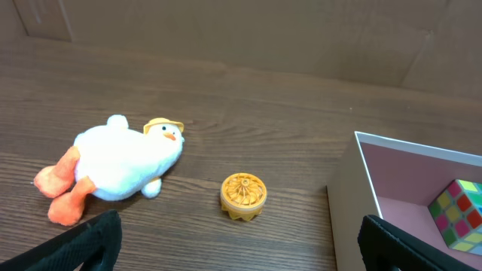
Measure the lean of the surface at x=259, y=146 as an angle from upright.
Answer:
approximately 90 deg
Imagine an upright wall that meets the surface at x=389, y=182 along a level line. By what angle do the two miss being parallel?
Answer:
approximately 1 deg
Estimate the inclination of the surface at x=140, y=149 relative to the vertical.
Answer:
approximately 52 deg
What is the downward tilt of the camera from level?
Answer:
approximately 38 deg
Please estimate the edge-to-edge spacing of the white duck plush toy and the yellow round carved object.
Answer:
approximately 0.065 m
